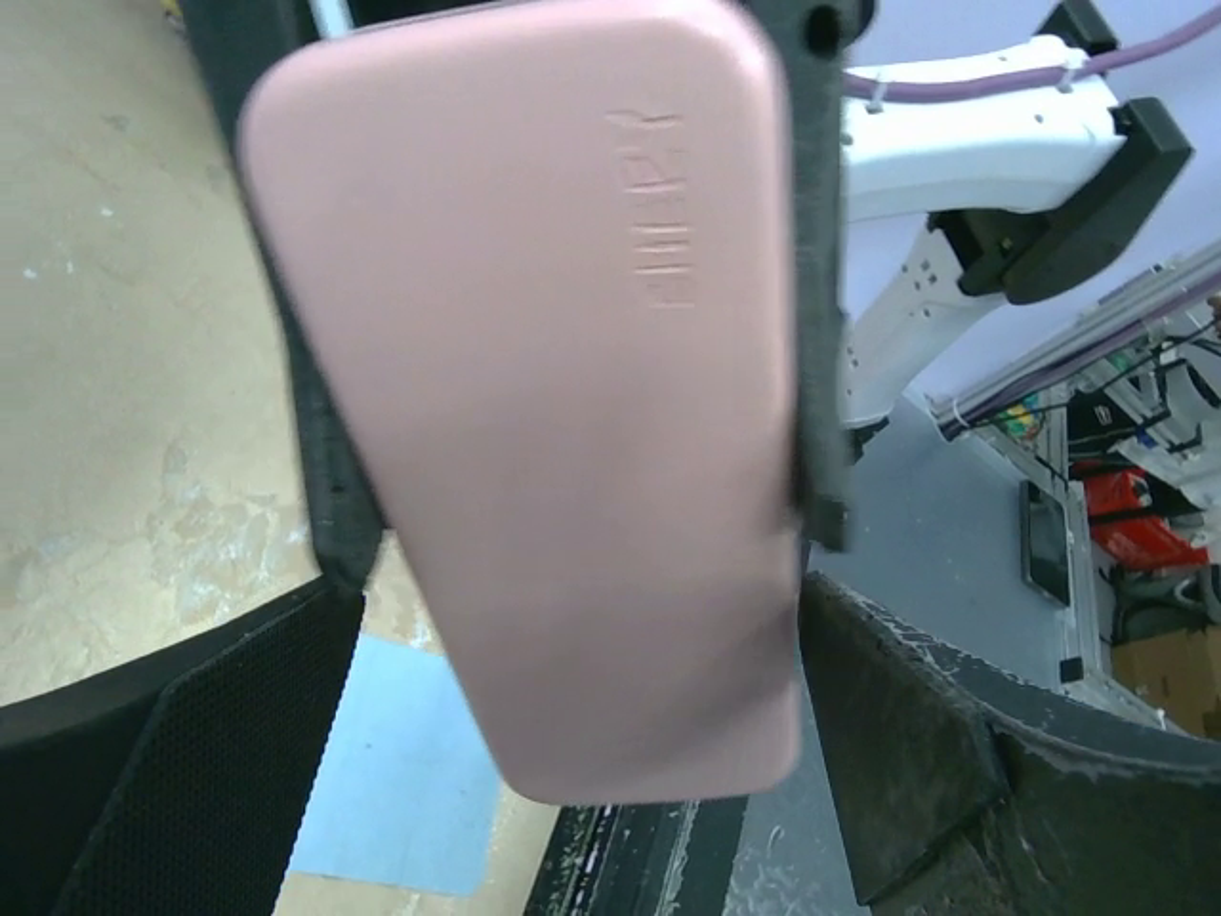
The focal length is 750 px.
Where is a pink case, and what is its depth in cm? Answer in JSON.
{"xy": [523, 205], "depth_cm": 9.2}
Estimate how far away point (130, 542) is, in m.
0.431
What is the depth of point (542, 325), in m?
0.101
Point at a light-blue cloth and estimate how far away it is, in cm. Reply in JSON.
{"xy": [401, 811], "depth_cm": 44.6}
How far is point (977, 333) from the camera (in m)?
0.882
